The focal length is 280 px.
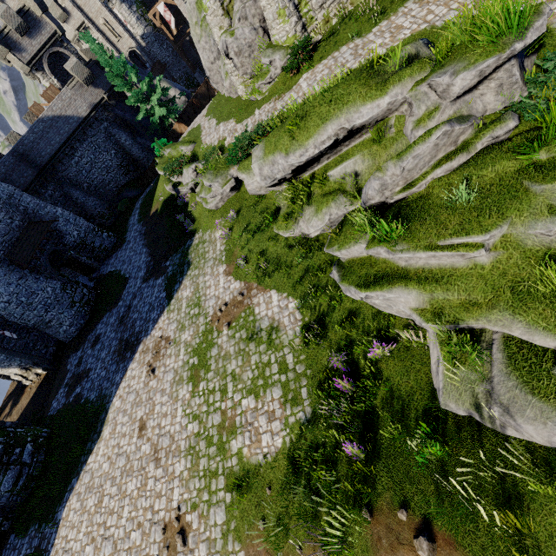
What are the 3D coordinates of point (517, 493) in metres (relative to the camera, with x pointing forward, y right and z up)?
(4.41, 3.80, -3.42)

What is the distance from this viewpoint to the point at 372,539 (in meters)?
5.64

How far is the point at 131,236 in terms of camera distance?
2688 cm

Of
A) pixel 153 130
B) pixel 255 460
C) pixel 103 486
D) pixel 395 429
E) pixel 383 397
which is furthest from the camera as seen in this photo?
pixel 153 130

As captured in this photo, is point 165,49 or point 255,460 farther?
point 165,49

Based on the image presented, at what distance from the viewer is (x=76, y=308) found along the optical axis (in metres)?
22.8

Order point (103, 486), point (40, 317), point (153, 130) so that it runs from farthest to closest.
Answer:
point (153, 130), point (40, 317), point (103, 486)

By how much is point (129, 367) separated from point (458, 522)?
15573mm

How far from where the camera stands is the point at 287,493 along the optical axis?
307 inches

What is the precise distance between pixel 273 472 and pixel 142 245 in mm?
21434

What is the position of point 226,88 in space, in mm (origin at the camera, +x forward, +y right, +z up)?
(20203, -3757, 13795)

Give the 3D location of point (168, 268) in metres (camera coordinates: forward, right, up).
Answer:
(18.41, -7.28, 0.66)

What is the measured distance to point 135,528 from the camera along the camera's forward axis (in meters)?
10.1

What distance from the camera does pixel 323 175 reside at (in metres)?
10.8

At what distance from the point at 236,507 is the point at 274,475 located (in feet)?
5.05

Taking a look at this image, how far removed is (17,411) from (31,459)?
33.0ft

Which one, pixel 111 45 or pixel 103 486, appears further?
pixel 111 45

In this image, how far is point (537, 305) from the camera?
4.75 meters

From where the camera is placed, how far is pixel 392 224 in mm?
6746

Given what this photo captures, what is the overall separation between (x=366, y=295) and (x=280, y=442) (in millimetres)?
5250

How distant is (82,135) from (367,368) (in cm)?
3700

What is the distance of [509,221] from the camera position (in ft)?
17.4
